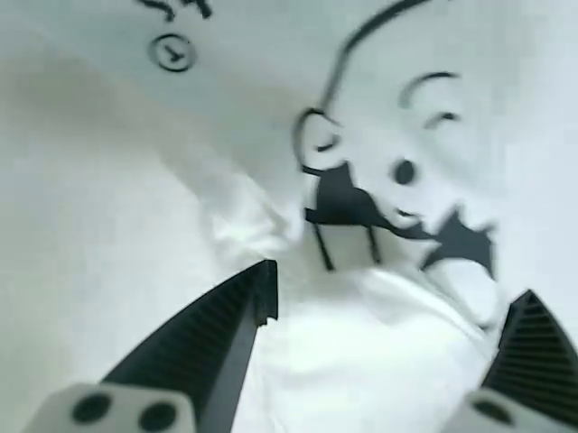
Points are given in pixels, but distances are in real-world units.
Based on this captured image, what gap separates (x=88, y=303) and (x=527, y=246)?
0.599ft

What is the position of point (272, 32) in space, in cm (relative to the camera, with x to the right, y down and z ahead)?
(-0.8, -5.8, 12.8)

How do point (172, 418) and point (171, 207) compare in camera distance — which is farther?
point (171, 207)

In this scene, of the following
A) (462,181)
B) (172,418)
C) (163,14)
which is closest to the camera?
(172,418)

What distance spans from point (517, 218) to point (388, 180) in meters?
0.05

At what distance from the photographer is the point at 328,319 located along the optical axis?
179 mm

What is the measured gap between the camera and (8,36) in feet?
0.42

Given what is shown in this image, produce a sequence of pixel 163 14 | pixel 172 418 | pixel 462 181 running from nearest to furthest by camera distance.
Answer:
pixel 172 418 → pixel 163 14 → pixel 462 181

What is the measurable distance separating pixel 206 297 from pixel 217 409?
3.4 cm

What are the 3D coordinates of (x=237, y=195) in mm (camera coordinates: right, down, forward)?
(-23, -8, 153)

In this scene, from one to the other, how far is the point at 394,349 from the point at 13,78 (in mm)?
182

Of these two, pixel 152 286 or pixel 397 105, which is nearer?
pixel 397 105

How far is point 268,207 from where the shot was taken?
154 millimetres

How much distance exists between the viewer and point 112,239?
161 millimetres

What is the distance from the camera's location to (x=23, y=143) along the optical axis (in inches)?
5.63

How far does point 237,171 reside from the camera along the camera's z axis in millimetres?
149

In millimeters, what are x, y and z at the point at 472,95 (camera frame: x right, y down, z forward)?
(59, -41, 137)

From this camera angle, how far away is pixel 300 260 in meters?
0.16

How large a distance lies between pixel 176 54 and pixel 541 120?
12.4 centimetres

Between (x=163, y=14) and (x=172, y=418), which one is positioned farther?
(x=163, y=14)

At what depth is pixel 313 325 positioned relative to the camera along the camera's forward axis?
0.590 ft

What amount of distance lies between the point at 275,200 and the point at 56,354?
4.96 inches

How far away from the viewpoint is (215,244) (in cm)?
16.2
